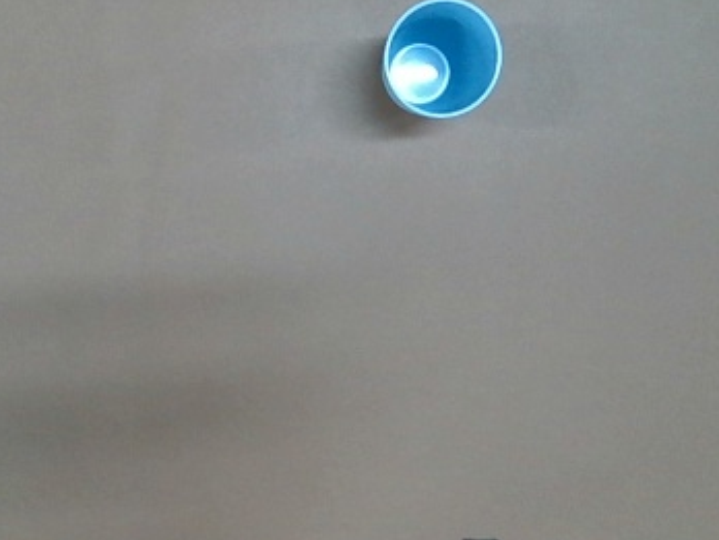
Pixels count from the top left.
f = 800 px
Can you tell how far the spot at (699, 92) is from the camera? Answer in centimetres. -> The spot at (699, 92) sits about 66.4 centimeters away.
Please report the distance between the lens and the spot at (534, 259). Answer in centimetres. -> Maybe 67.5 centimeters.
Guess how far the spot at (544, 65) is from the lens. Answer in centimetres. -> The camera is 65.3 centimeters from the spot at (544, 65).
